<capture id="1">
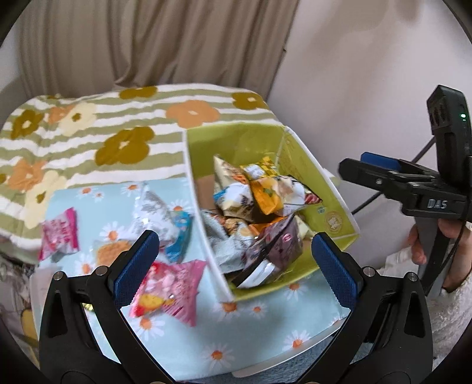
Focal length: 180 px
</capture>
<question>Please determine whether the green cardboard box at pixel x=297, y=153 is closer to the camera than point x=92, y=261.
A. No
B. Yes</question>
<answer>A</answer>
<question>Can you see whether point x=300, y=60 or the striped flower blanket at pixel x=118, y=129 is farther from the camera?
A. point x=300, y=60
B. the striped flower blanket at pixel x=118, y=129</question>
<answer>A</answer>
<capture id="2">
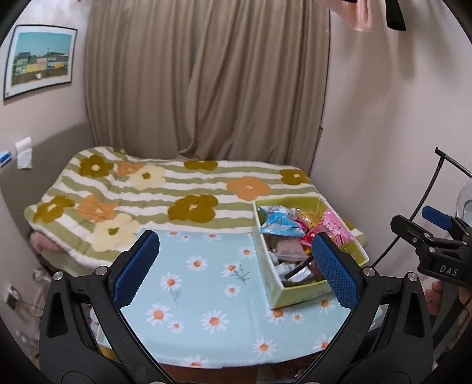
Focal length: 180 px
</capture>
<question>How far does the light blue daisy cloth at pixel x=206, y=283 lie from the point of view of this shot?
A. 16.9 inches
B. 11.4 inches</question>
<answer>A</answer>
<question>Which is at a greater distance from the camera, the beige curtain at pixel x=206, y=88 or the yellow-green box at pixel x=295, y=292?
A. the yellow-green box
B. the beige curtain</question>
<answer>B</answer>
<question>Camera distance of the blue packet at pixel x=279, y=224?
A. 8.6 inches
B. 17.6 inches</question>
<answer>B</answer>
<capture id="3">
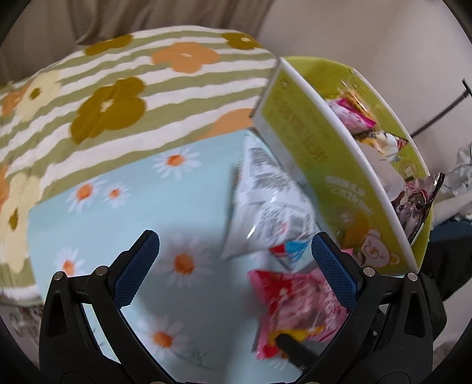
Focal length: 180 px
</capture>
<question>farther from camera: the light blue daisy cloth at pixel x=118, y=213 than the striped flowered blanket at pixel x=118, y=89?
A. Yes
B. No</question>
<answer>B</answer>
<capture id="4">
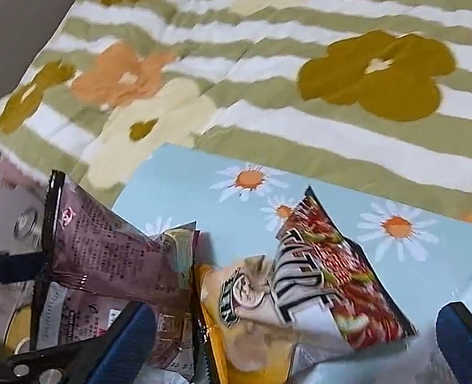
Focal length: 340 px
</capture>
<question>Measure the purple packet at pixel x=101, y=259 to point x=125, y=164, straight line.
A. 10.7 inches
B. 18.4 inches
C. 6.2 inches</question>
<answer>B</answer>
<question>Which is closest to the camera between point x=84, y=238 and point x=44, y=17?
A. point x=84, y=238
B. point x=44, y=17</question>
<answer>A</answer>
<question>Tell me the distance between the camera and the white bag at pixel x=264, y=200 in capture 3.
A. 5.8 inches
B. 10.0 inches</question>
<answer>A</answer>
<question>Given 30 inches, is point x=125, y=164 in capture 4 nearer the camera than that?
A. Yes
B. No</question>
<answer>A</answer>
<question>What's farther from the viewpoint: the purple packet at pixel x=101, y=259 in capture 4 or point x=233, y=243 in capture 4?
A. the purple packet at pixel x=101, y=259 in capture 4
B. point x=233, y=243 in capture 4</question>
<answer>B</answer>
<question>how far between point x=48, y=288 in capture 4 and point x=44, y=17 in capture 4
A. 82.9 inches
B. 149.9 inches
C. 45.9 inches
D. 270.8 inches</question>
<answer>C</answer>
